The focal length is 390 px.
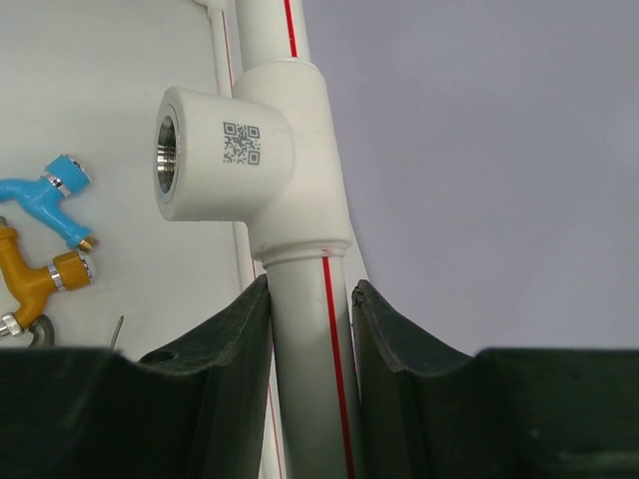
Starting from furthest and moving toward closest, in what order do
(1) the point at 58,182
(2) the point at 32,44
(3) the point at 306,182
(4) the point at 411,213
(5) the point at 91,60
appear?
(4) the point at 411,213 → (5) the point at 91,60 → (2) the point at 32,44 → (1) the point at 58,182 → (3) the point at 306,182

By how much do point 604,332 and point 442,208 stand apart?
246 millimetres

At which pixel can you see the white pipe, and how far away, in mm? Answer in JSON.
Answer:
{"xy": [311, 329], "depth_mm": 119}

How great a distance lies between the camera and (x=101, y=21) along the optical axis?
491 millimetres

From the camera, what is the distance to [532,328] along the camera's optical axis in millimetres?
504

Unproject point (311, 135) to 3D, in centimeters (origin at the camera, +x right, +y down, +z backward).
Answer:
(-0.3, -3.3, -12.3)

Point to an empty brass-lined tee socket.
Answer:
[175, 156]

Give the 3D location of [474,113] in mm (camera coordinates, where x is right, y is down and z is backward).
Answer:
(199, -163, -503)

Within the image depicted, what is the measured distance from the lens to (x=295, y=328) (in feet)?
0.39

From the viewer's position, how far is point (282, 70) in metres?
0.12

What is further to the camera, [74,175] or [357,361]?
[74,175]

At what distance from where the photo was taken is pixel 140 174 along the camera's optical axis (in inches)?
18.95

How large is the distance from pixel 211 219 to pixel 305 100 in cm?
4.8

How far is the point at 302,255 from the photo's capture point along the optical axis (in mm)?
120

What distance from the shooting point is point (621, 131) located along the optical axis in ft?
1.29

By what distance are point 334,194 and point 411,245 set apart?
0.52 meters

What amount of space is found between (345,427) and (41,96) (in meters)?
0.50

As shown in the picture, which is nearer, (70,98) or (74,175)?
(74,175)

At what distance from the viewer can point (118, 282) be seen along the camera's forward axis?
0.44m
